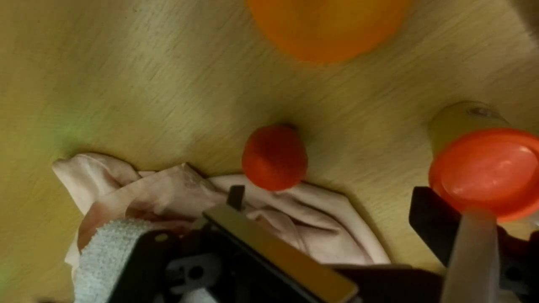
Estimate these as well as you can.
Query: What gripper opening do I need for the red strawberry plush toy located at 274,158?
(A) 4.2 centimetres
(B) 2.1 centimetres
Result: (A) 4.2 centimetres
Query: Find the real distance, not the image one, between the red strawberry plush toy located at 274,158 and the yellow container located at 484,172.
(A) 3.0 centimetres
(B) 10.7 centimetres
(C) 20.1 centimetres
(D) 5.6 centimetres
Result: (B) 10.7 centimetres
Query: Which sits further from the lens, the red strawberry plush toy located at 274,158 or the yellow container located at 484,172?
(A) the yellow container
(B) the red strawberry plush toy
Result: (B) the red strawberry plush toy
